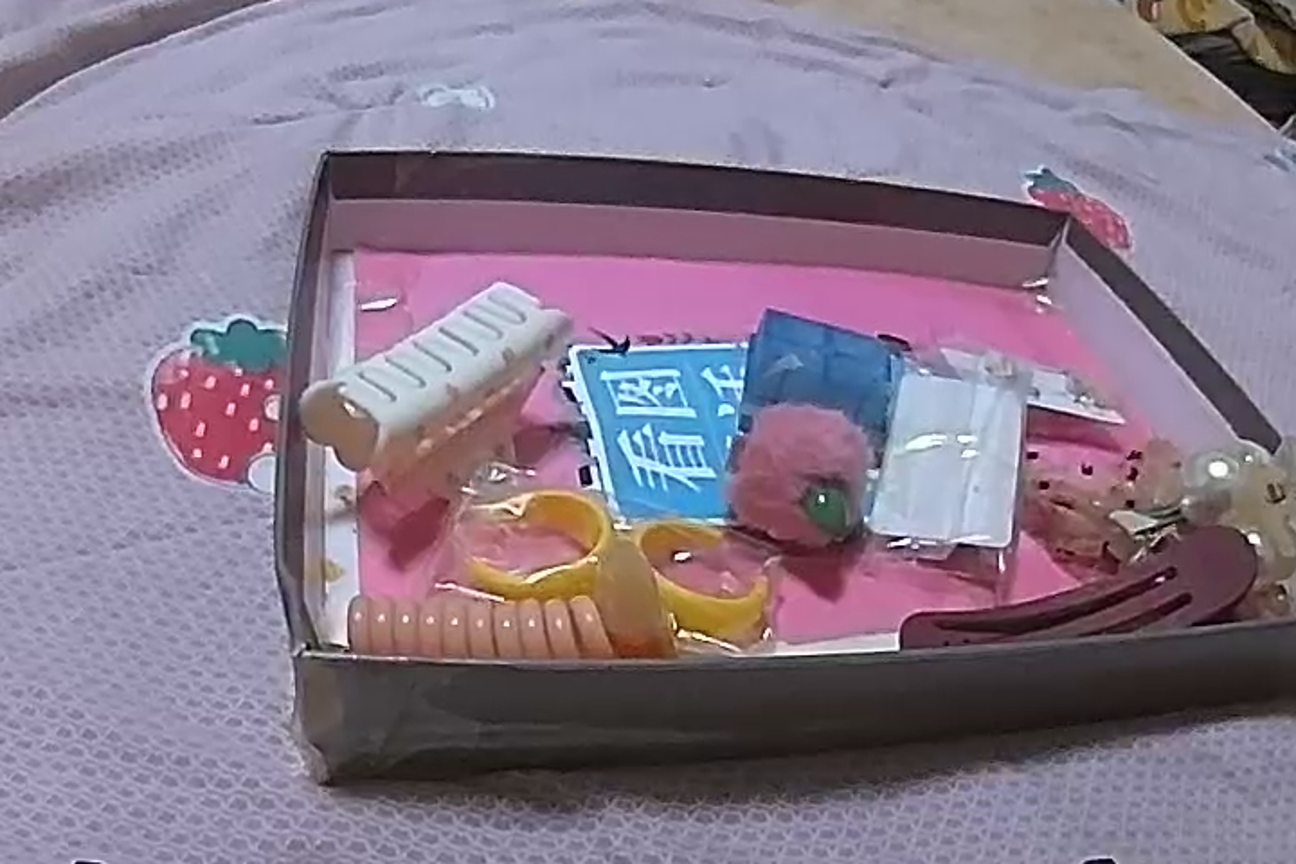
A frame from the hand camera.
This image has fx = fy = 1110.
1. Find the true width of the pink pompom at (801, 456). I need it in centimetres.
4
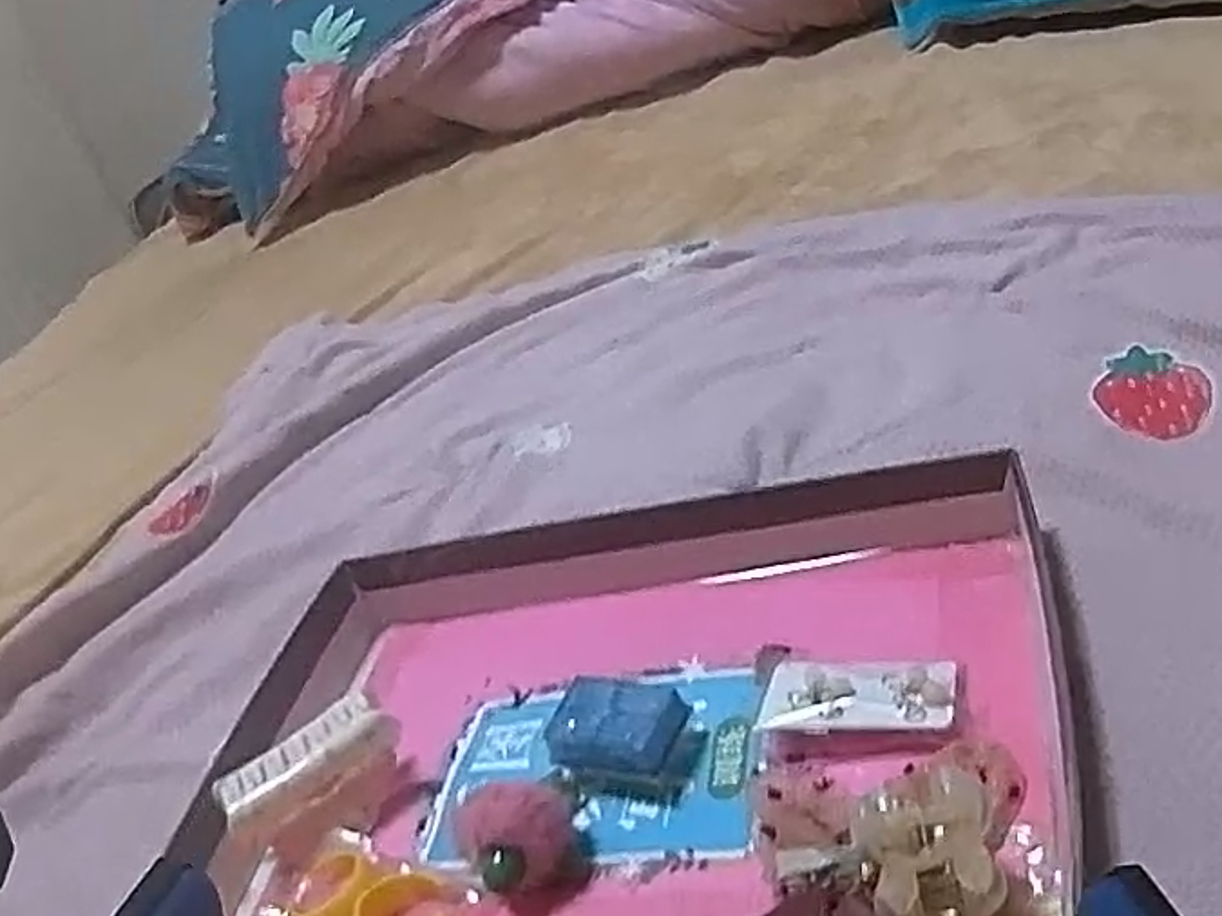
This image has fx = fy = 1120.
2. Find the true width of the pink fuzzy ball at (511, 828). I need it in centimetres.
4
